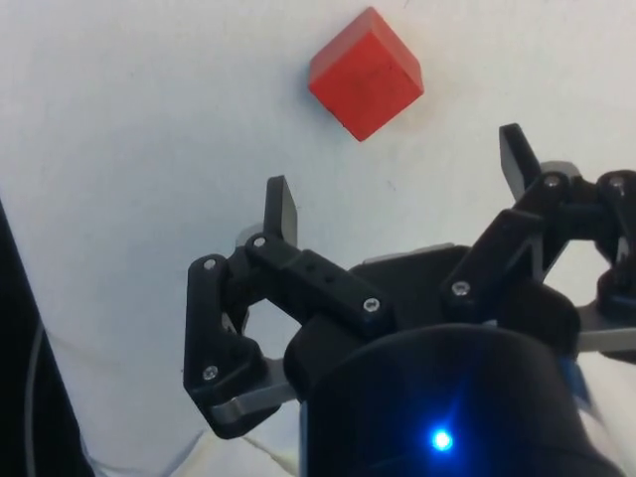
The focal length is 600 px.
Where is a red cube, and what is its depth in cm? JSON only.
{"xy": [365, 77], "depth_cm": 34.6}
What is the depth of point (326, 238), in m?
0.477
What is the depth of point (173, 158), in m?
0.446
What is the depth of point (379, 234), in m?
0.471
